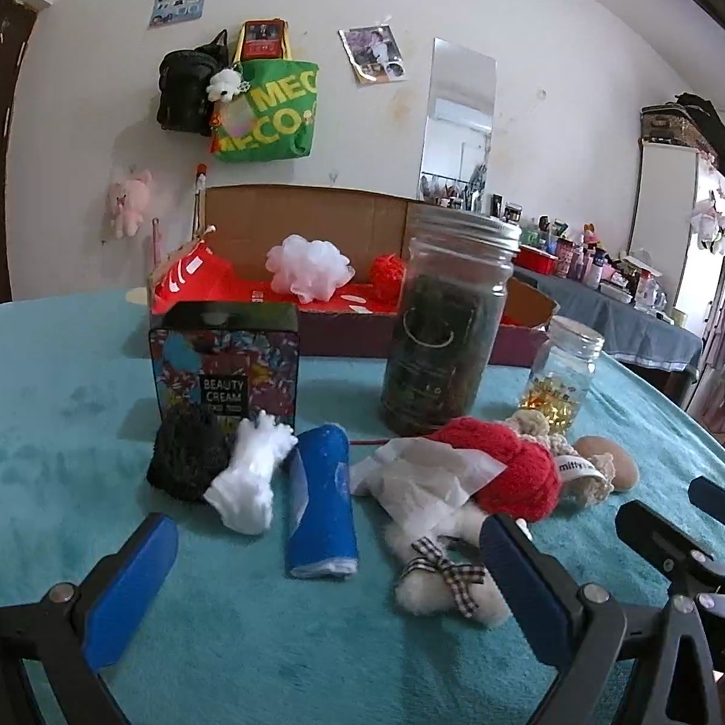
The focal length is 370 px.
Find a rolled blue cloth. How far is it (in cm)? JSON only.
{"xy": [322, 503], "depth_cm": 13.9}
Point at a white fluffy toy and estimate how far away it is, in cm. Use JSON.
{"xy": [447, 579], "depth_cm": 11.3}
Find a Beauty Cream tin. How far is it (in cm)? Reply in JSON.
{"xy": [224, 367], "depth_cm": 15.8}
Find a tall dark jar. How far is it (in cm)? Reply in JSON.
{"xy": [447, 322], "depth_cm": 16.9}
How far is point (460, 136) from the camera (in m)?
1.09
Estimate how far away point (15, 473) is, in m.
0.14
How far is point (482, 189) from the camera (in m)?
1.22
